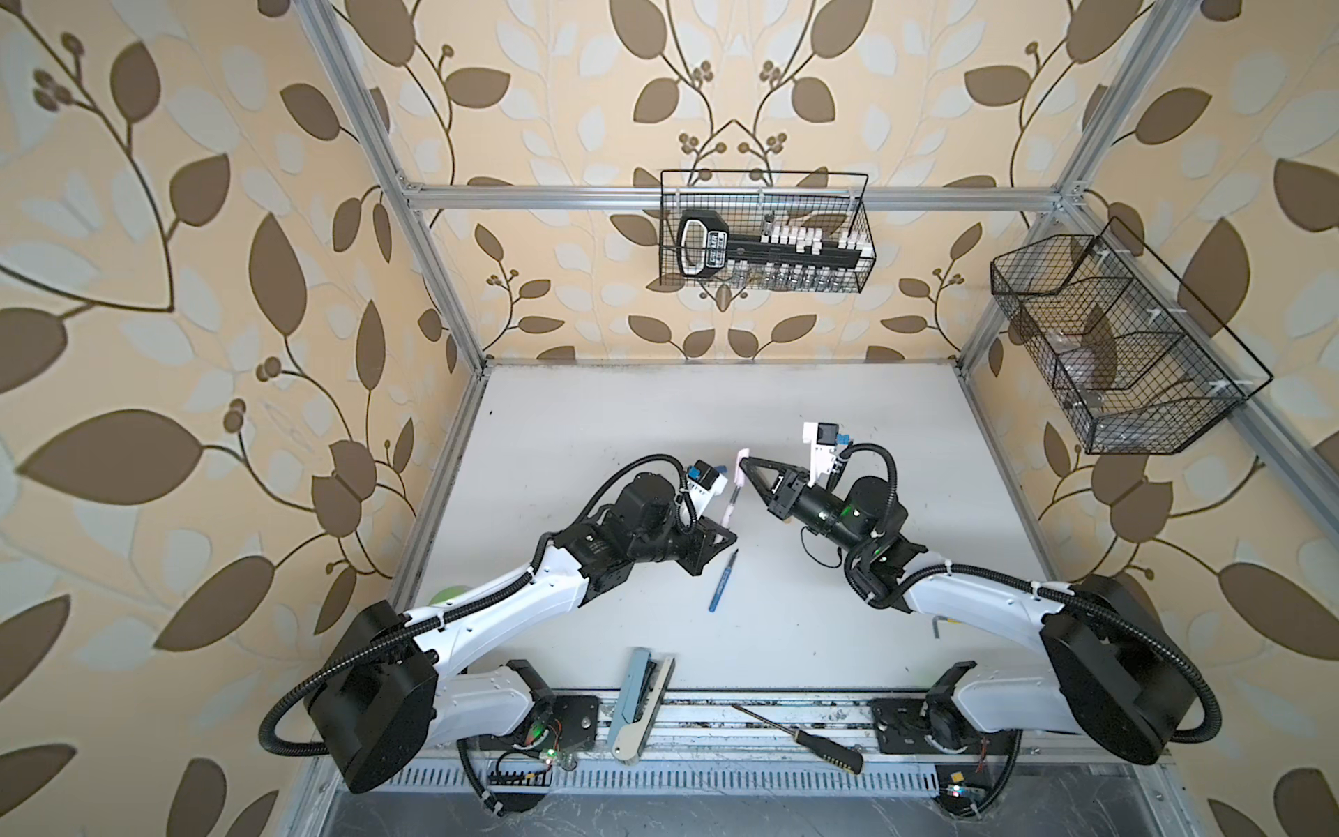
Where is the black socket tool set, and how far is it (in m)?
(705, 245), 0.848 m
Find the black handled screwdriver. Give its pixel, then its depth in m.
(842, 757), 0.705 m
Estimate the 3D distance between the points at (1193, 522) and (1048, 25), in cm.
75.0
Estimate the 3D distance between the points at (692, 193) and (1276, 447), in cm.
84.8
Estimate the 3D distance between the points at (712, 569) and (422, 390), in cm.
68.7
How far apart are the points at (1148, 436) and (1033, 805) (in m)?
0.51
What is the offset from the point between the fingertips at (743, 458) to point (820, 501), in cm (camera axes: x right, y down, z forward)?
9.8, 5.3, -6.5
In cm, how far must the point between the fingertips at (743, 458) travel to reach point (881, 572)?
24.1
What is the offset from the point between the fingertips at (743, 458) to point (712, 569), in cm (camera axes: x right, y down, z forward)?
-3.9, 20.8, 14.3
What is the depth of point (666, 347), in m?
1.22
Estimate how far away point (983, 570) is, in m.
0.54
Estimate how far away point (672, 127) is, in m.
0.85
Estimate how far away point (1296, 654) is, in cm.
57.9
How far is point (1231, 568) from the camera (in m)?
0.65
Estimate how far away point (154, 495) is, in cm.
53.4
